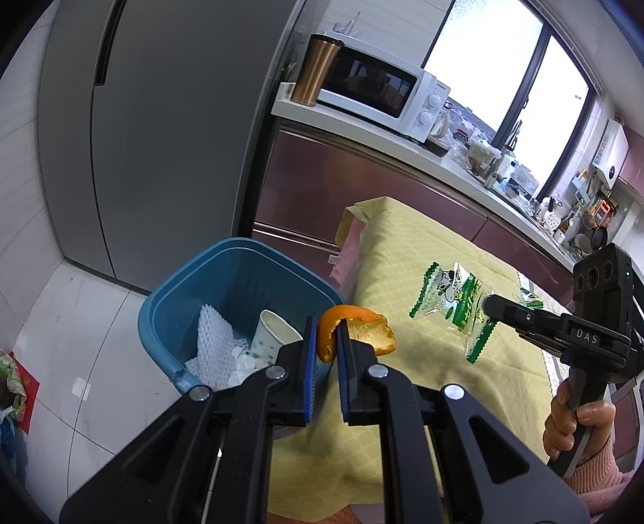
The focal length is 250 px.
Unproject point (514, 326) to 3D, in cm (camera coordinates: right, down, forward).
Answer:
(15.5, 5.4, 15.3)

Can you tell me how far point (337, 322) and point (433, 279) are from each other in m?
0.092

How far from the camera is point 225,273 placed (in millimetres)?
322

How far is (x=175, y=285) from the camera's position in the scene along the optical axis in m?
0.234

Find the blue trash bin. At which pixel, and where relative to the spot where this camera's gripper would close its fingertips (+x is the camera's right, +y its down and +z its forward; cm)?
(242, 262), offset (-11.2, -3.2, 19.5)

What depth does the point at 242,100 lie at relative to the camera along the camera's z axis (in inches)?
16.42

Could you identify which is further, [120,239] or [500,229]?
[500,229]

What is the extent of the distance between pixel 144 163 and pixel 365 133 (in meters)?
0.579

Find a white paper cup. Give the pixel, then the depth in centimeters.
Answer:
(274, 331), 35.3 centimeters

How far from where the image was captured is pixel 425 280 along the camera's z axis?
173 mm

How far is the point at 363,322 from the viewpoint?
5.00 inches

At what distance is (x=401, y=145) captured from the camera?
22.62 inches

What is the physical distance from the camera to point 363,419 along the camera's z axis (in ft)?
0.218

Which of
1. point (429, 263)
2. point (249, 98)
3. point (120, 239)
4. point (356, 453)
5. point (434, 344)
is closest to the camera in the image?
point (356, 453)

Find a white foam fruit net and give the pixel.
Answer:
[213,335]

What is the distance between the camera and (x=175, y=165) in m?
0.499

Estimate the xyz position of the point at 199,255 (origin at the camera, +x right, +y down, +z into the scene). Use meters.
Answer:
(-0.145, -0.006, 0.264)

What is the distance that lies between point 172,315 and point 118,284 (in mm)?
908

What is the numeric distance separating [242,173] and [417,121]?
0.594 m

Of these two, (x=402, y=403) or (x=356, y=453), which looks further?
(x=356, y=453)
